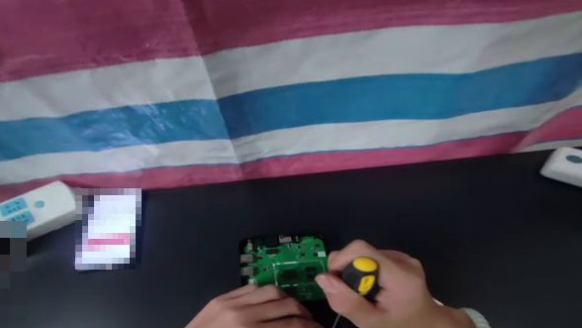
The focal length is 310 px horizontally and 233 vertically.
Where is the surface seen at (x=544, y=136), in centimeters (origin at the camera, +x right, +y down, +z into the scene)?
(39.0, -5.1, 52.4)

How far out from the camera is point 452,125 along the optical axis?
16.54 inches

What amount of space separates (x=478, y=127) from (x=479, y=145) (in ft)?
0.223

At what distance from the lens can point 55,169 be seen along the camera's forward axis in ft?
1.383

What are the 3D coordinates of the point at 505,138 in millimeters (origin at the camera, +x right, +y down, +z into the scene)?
(307, -44, 484)

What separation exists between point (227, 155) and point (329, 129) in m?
0.144

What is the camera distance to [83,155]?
0.406 m

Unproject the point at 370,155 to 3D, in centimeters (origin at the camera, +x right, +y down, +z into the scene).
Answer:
(11.5, -1.4, 47.1)

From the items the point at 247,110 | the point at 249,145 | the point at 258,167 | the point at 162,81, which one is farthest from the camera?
the point at 258,167

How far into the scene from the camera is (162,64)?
1.000 feet

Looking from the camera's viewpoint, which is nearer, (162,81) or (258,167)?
(162,81)

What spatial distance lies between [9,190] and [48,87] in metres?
0.270

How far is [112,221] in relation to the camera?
0.402 meters

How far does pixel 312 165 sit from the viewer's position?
1.563 ft

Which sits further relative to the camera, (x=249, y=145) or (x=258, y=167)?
(x=258, y=167)

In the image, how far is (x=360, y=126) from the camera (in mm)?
418

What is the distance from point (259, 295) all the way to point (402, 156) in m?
0.344

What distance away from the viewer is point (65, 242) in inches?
15.17

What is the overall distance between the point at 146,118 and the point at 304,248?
0.896 ft

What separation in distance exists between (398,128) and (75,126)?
0.392m

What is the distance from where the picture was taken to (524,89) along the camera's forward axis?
0.397 m

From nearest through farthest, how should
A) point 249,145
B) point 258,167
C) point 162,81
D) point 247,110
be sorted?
point 162,81, point 247,110, point 249,145, point 258,167

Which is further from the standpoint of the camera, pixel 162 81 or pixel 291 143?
pixel 291 143
